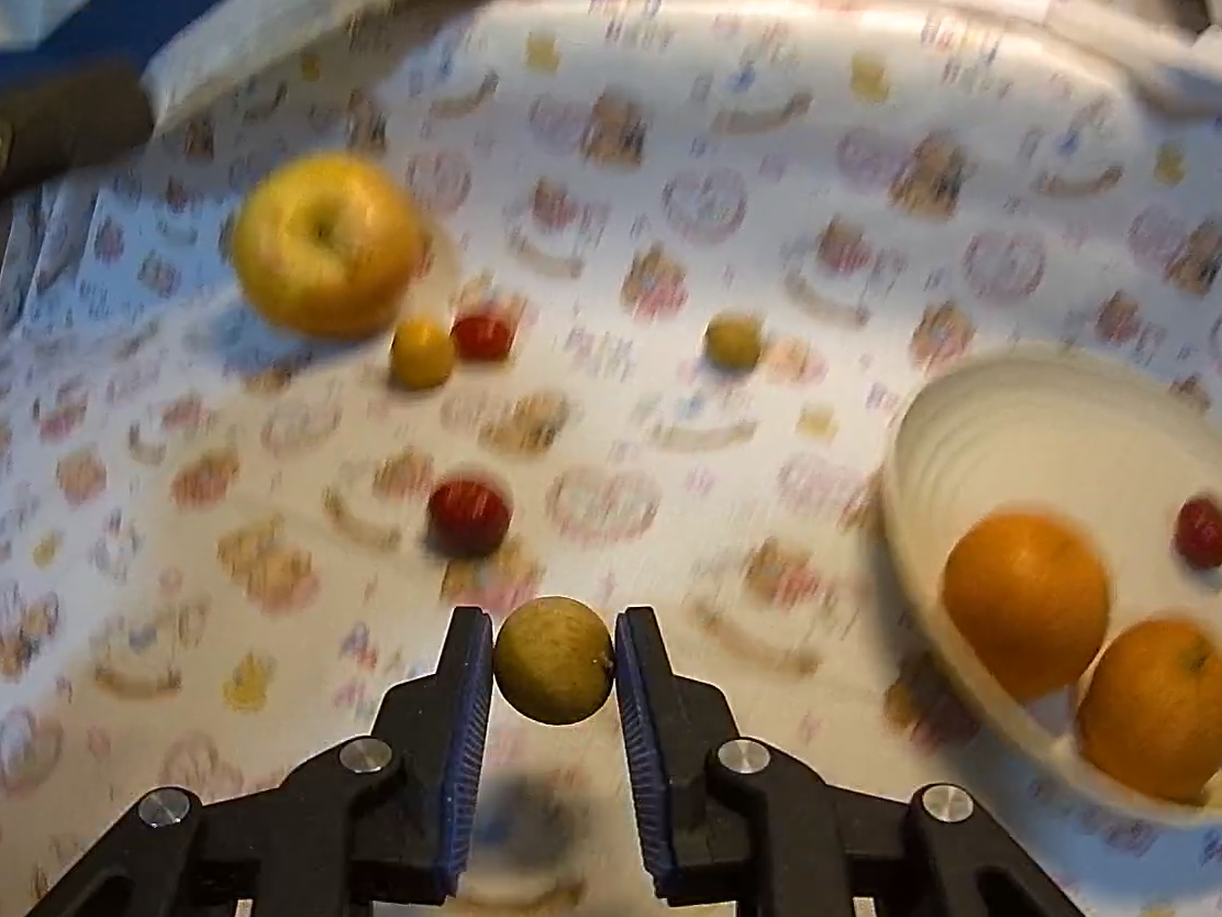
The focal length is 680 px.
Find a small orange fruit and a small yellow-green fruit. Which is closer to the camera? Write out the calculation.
Small orange fruit: at (422, 352), depth ≈ 26.7 cm
Small yellow-green fruit: at (556, 660), depth ≈ 11.9 cm
Comparison: 11.9 < 26.7
Closer: small yellow-green fruit
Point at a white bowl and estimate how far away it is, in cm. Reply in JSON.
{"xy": [950, 416], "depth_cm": 21.5}
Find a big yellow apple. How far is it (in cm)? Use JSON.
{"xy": [329, 245], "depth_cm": 27.7}
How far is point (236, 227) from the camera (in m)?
0.28
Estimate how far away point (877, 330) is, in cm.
26.7
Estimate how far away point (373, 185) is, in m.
0.28
